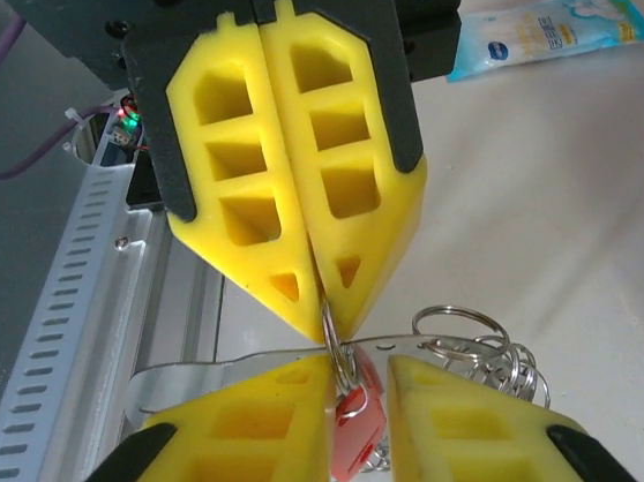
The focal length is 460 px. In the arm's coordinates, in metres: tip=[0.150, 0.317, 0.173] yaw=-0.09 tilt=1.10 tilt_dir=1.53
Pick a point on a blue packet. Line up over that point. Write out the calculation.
Blue packet: at (568, 24)
Where the gripper would land: (392, 474)
Gap right in the picture ≈ 0.165 m
Gap up in the picture ≈ 0.337 m
Picture right, in the arm's axes = (cos(yaw), sin(yaw)) = (cos(-0.09), sin(-0.09)) = (0.996, -0.090)
Picture up, in the arm's axes = (-sin(yaw), cos(yaw)) = (0.090, 0.996)
Move = gap right × picture right + gap up × picture up = 0.165 × (0.996, -0.090) + 0.337 × (0.090, 0.996) = (0.195, 0.321) m
New position = tip + move = (0.150, 0.317) + (0.195, 0.321) = (0.345, 0.638) m
Length of the move = √(0.195² + 0.321²) = 0.376 m
Lined up before the move (within 0.02 m)? 0.376 ≥ 0.02, so no
